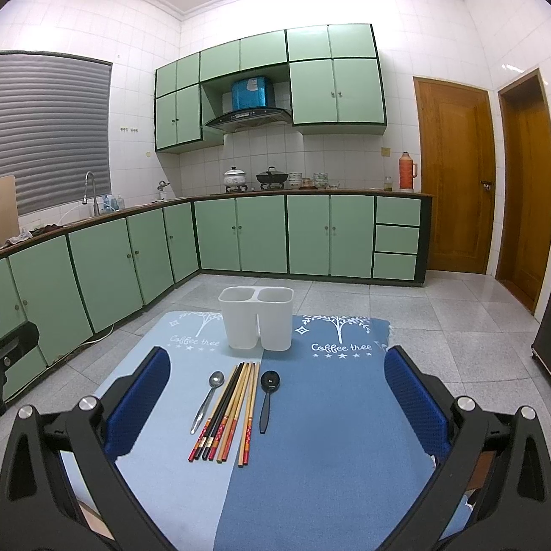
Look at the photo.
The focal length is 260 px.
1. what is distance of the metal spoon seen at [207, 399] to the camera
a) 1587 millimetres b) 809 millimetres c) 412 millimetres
c
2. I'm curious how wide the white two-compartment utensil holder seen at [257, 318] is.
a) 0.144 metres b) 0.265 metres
a
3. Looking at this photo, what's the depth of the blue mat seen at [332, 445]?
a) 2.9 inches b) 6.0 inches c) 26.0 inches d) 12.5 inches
d
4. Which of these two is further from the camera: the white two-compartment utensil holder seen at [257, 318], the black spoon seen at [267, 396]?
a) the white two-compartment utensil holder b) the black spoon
a
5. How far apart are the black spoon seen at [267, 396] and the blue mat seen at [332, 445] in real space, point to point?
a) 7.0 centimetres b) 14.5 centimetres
b
